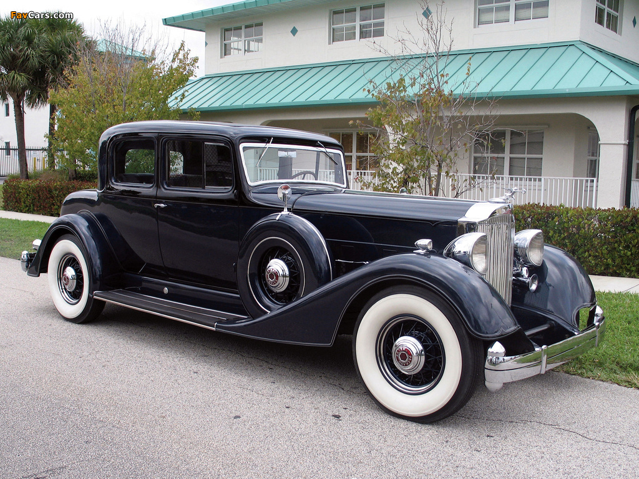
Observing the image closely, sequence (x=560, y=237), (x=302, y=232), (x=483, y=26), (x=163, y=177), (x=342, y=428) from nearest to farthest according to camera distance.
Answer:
(x=342, y=428) → (x=302, y=232) → (x=163, y=177) → (x=560, y=237) → (x=483, y=26)

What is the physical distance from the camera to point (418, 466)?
2.86 m

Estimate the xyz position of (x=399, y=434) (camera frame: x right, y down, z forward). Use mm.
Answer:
(449, 1092, 3232)

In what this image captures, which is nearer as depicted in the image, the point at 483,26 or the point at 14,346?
the point at 14,346

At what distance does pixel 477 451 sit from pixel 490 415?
0.52m

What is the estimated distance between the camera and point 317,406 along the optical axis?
3.60 m

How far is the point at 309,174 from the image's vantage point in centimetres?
507

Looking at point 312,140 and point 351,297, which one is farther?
point 312,140

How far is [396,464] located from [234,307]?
2.12 m

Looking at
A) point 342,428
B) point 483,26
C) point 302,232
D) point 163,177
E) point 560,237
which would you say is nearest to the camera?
point 342,428

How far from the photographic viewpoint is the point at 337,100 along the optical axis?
13.2m

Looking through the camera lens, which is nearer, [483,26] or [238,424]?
[238,424]

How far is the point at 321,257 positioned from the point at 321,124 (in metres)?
13.1

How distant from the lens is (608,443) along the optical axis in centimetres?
315

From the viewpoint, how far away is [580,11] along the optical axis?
12.2 m

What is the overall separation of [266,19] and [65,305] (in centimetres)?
1392

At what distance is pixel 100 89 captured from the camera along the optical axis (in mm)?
13453

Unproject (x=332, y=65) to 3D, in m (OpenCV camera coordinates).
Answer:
(0.37, -4.76, 15.79)

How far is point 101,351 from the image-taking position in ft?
15.2

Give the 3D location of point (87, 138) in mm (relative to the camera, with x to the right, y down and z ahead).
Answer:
(-5258, -2300, 13086)

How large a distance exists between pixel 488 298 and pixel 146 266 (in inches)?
128

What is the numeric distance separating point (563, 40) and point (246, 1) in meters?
8.89

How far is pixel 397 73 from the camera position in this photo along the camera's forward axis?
13.2 meters
